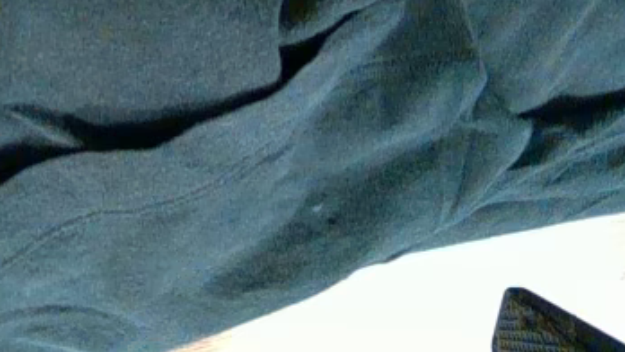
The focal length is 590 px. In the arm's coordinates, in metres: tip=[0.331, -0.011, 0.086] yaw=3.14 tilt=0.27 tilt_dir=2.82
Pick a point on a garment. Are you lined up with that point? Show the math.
Garment: at (97, 87)
Spot straight below the gripper: (160, 102)
Gap right in the image ≈ -0.015 m
Gap up in the image ≈ 0.007 m
Image right, in the arm's axes = (cos(yaw), sin(yaw)) = (cos(3.14), sin(3.14)) = (-1.000, 0.002)
Image up, in the arm's axes = (-sin(yaw), cos(yaw)) = (-0.002, -1.000)
Move = gap right × image right + gap up × image up = -0.015 × (-1.000, 0.002) + 0.007 × (-0.002, -1.000) = (0.015, -0.007) m
Target = tip + move = (0.331, -0.011) + (0.015, -0.007) = (0.346, -0.018) m
Distance to move = √(0.015² + (-0.007)²) = 0.017 m
Lined up (within 0.02 m)? 0.017 < 0.02, so yes
